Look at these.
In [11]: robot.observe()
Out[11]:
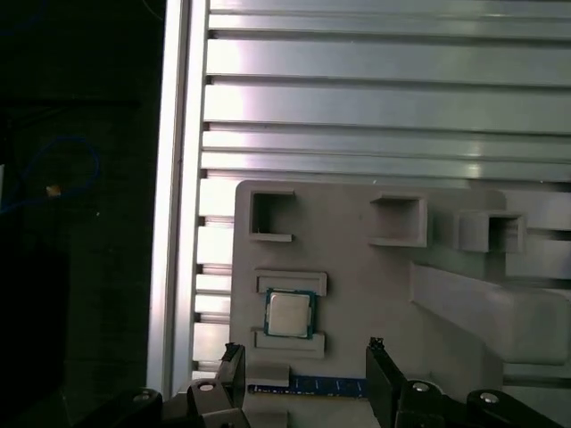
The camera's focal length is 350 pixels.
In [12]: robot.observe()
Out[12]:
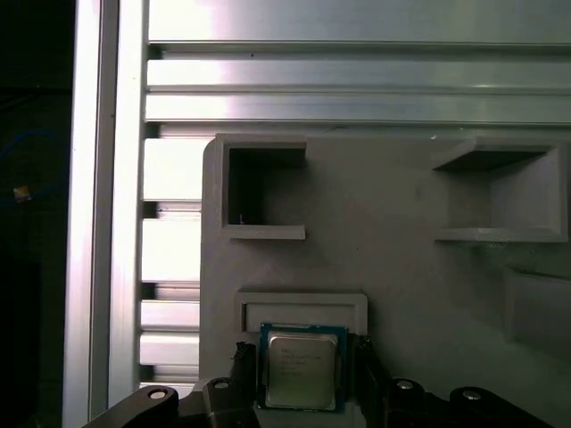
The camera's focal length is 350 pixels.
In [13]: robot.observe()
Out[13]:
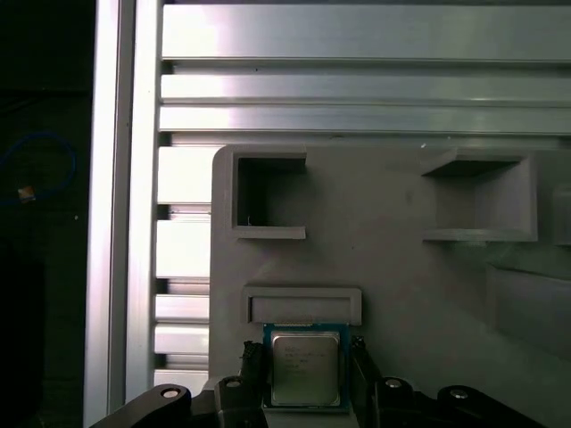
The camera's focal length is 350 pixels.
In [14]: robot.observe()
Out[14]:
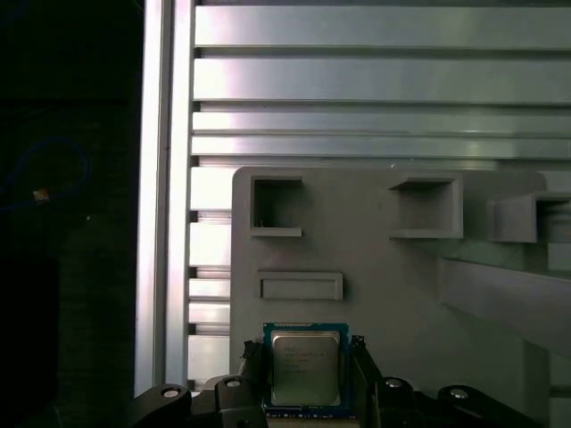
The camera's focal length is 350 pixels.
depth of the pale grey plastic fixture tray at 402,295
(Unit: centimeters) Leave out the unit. 24.1
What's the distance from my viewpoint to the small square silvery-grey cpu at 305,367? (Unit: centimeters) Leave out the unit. 14.8
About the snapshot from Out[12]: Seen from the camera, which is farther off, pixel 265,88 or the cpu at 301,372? pixel 265,88
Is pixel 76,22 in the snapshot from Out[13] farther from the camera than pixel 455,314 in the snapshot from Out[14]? yes
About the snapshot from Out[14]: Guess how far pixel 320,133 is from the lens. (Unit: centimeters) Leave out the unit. 25.4
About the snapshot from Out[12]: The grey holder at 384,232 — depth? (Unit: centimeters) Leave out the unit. 16.4
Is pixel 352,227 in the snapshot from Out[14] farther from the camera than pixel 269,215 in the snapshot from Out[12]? yes
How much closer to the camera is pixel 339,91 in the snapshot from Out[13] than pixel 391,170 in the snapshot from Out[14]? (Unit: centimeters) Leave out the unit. 5.2
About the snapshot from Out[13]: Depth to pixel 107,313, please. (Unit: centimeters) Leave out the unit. 18.9
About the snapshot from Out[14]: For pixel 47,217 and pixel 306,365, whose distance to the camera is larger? pixel 47,217
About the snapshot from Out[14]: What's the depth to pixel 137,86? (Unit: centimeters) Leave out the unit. 112.6
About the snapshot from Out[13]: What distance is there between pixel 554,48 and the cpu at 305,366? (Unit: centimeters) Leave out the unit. 21.0
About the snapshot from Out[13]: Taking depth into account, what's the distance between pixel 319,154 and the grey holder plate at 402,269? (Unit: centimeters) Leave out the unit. 7.2
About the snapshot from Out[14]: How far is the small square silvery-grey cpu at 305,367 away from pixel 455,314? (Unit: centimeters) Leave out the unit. 14.2
